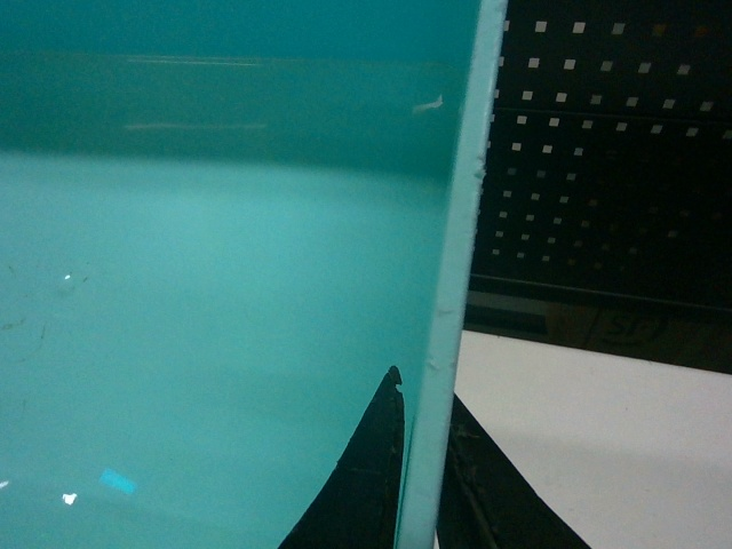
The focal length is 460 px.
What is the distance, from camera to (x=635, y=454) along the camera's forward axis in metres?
0.324

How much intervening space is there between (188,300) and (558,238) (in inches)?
24.23

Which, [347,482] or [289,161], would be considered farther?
[289,161]

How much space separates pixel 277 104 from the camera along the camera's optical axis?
0.173 meters

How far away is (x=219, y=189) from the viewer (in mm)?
171

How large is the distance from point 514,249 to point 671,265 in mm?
225

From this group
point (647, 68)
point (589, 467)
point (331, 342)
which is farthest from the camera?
point (647, 68)

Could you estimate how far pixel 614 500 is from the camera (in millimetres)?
304

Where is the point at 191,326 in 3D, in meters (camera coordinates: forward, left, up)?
(0.162, 0.065, -0.015)

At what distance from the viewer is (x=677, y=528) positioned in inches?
11.62

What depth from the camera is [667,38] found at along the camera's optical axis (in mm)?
445

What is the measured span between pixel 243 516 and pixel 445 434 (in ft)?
0.344

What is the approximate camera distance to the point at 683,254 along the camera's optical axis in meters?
0.646

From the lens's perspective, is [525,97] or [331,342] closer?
[331,342]

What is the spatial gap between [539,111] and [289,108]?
1.457ft

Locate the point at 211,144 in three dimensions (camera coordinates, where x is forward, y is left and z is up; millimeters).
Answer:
(175, 63, 53)

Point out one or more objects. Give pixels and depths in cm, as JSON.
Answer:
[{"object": "pegboard", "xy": [618, 137], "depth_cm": 54.2}]

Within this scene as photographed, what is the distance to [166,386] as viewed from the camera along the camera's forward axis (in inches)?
6.28
